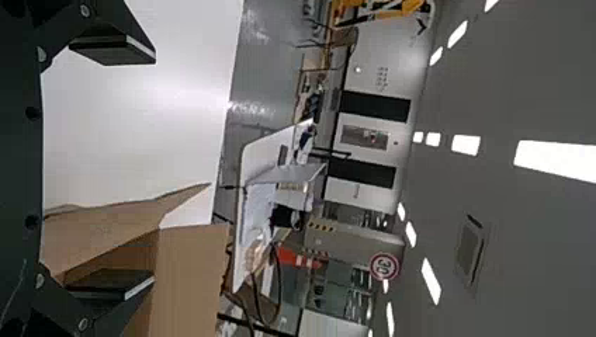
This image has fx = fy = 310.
1. What is the Euclidean distance between the carton at x=186, y=280 and point x=470, y=66? Report lengths in feet. Format: JSON
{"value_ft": 21}
2. What is the Euclidean distance between point x=564, y=107 and point x=492, y=155? Report lengths in feet. Format: JSON
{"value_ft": 4}
3. What is the Euclidean distance between point x=309, y=61 and point x=494, y=252? Report lengths in feet. Format: JSON
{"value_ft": 12}
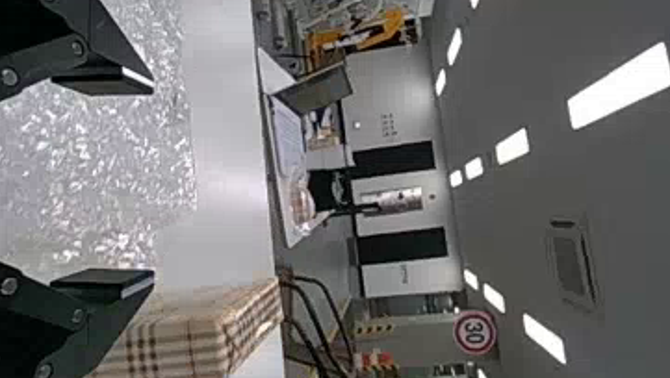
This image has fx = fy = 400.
4. What is the Euclidean distance between the plaid box at x=195, y=334 and point x=496, y=315? Report lengths in feet. Format: JSON
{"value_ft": 27}
5. What is the Euclidean distance between point x=130, y=258 and point x=539, y=175? Report lengths in feet. Format: JSON
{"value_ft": 16}
6. What is the Euclidean distance between point x=216, y=32 and point x=370, y=84? Report lengths in feet. Format: JSON
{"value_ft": 35}
